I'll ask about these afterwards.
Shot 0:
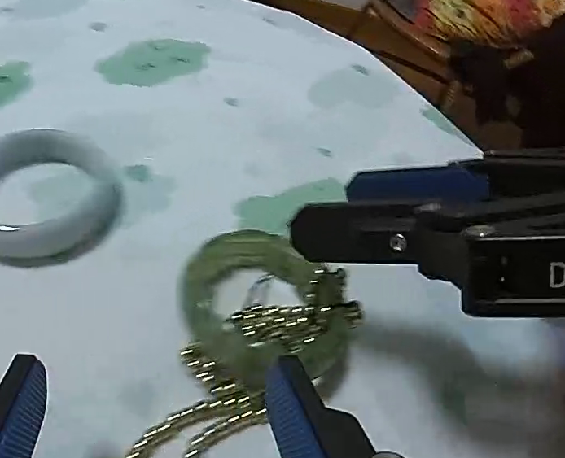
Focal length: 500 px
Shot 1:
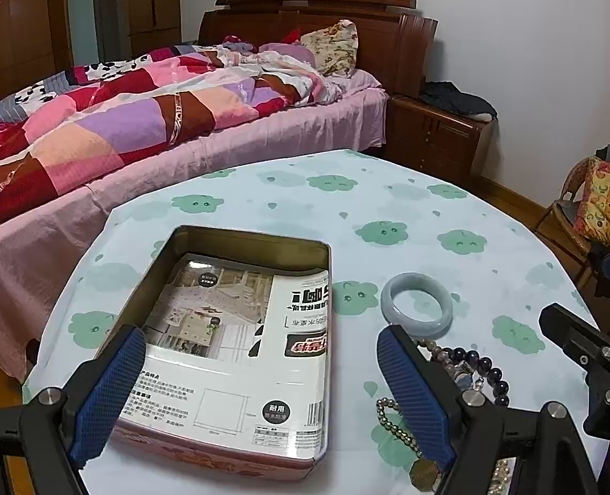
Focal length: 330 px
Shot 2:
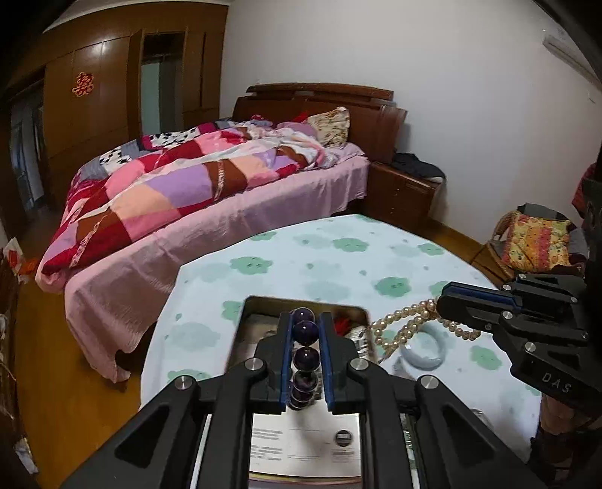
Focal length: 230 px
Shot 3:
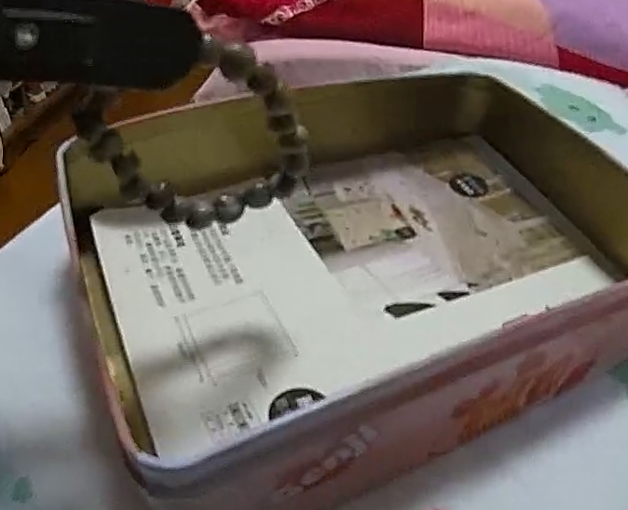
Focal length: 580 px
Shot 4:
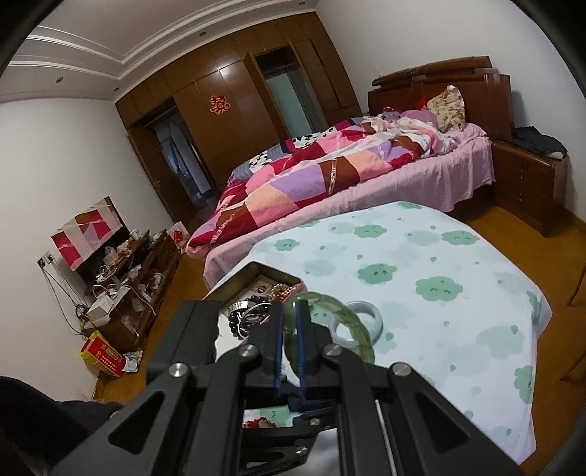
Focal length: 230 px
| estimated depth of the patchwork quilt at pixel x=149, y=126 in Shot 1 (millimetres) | 829 |
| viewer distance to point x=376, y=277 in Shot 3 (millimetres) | 210 |
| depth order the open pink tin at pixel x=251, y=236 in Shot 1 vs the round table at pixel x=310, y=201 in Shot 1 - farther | round table |
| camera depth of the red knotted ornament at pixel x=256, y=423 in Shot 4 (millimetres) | 204 |
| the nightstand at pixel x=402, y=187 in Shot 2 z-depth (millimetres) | 1463 |
